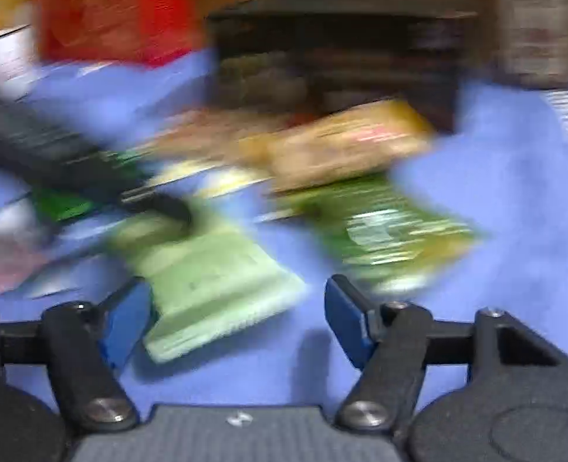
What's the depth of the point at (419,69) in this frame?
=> Approximately 10.6 in
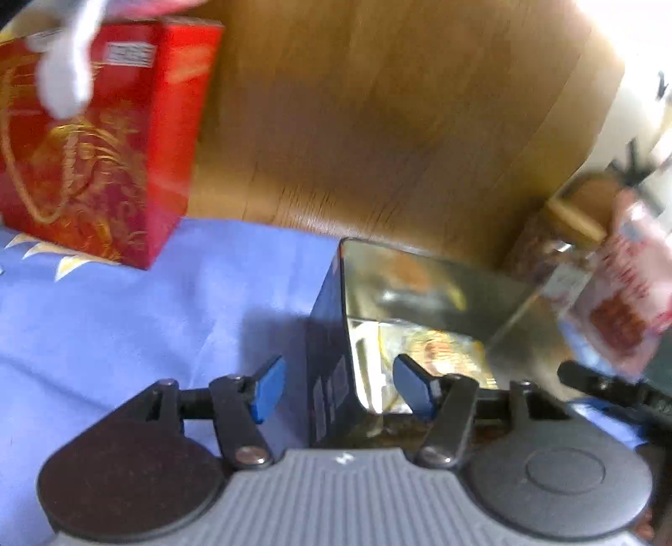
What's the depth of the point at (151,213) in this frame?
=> Approximately 7.0 in
